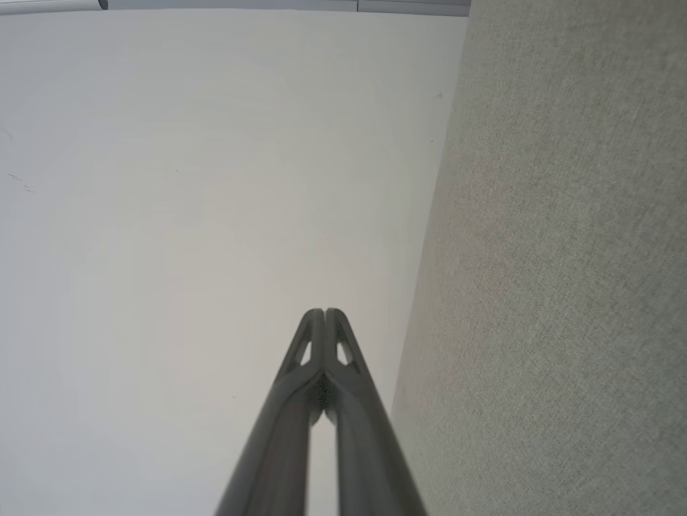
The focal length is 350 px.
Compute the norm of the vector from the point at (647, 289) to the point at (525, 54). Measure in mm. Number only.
156
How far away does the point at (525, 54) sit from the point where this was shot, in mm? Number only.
219
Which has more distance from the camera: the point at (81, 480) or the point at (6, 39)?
point at (81, 480)
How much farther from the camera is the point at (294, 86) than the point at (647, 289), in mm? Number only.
384
